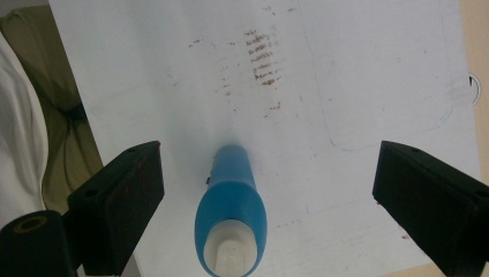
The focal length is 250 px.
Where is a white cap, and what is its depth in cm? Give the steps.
Pixel: (230, 247)
Edges: (204, 248), (256, 248)
Size in pixels = 256 - 204 = 52 px
Real size ≈ 3.1 cm
Depth = focal length · real size / size in pixels = 250 · 3.1 / 52 = 14.9 cm
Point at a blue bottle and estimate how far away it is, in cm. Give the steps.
Pixel: (231, 216)
Edges: (197, 211), (264, 211)
Size in pixels = 264 - 197 = 67 px
Real size ≈ 4.7 cm
Depth = focal length · real size / size in pixels = 250 · 4.7 / 67 = 17.5 cm
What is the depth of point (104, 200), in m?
0.061
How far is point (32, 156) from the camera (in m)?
0.388
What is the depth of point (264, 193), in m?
0.344
